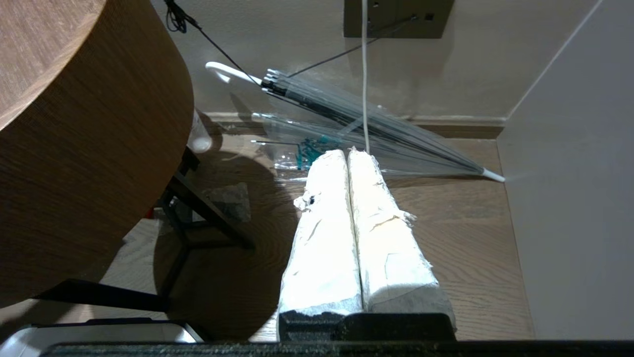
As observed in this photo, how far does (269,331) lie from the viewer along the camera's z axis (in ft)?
2.271
